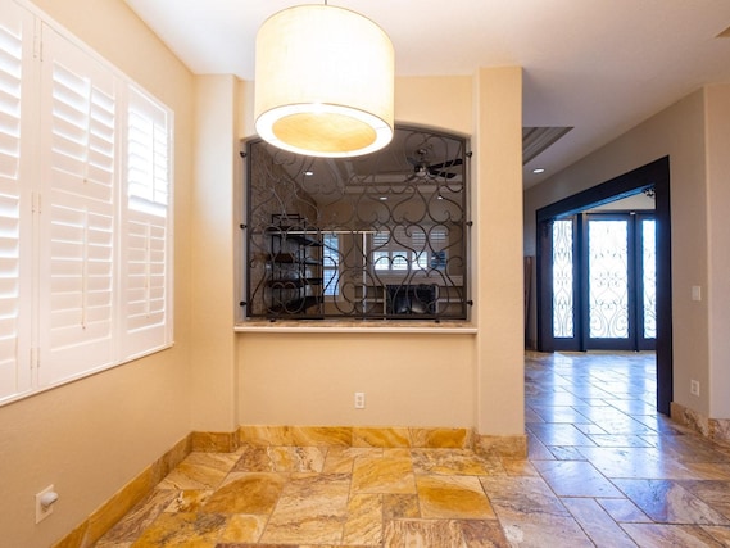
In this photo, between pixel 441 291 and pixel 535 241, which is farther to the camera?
pixel 535 241

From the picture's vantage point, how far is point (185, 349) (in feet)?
9.01

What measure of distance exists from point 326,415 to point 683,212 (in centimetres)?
347

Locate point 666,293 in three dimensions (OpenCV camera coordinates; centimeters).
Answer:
(279, 18, 346)

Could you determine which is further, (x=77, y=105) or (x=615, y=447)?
(x=615, y=447)

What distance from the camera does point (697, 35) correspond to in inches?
92.5

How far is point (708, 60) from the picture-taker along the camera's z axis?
8.69 ft

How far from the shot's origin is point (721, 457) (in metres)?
2.67

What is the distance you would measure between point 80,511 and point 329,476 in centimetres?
131

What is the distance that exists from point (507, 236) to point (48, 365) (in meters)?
2.70

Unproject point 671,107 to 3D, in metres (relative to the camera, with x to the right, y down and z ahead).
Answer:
(2.73, -1.49, 3.33)

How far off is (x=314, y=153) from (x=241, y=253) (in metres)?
1.57

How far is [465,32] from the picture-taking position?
7.66 feet

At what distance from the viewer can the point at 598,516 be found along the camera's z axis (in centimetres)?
203

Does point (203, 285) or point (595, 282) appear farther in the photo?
point (595, 282)

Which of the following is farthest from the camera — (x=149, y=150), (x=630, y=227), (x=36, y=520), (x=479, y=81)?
(x=630, y=227)

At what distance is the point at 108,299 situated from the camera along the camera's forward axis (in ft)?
6.46

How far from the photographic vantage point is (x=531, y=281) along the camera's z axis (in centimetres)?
674

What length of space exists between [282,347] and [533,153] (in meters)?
4.06

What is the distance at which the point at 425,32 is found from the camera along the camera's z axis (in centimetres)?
234

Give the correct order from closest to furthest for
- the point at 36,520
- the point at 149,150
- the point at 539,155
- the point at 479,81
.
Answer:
1. the point at 36,520
2. the point at 149,150
3. the point at 479,81
4. the point at 539,155

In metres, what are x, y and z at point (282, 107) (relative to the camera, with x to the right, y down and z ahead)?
(-0.27, -0.55, 1.26)

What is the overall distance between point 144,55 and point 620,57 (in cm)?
309
